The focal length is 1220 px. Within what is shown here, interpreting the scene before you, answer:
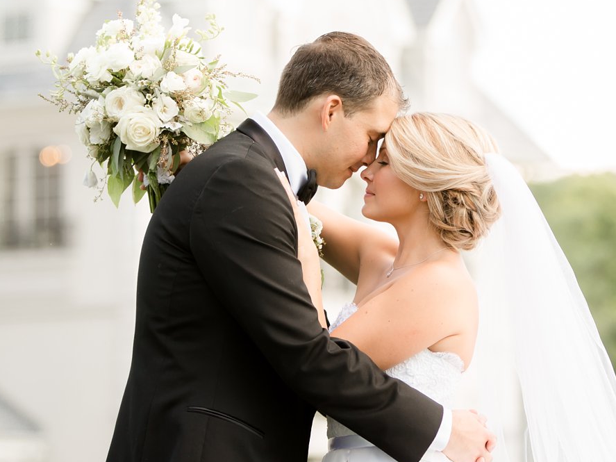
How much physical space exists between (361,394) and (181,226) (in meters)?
0.64

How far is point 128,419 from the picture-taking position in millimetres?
3285

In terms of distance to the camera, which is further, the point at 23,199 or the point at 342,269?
the point at 23,199

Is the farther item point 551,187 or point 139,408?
point 551,187

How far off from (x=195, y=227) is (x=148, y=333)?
1.06ft

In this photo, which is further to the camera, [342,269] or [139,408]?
[342,269]

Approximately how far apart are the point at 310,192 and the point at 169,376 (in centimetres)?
70

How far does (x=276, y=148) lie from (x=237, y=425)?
77 centimetres

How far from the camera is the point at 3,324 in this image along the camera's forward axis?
1911 centimetres

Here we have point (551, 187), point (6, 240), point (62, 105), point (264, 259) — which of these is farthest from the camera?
point (551, 187)

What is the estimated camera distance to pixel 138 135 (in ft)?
11.5

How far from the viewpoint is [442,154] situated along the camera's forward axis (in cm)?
370

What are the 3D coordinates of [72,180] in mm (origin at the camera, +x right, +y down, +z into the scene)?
(-3479, -742, 18181)

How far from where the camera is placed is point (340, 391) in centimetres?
314

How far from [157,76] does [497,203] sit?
114cm

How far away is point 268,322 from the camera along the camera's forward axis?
122 inches

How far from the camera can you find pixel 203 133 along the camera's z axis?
3653 mm

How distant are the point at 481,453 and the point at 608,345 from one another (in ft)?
122

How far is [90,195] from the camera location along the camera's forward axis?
59.7 ft

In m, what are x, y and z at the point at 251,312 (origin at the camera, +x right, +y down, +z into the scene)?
(-0.14, 0.21, 3.10)

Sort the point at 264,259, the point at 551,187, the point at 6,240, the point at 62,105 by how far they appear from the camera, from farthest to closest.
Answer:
the point at 551,187 > the point at 6,240 > the point at 62,105 > the point at 264,259

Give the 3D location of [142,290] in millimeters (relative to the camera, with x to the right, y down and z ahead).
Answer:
(-442, 157, 3275)

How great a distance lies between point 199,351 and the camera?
320 centimetres
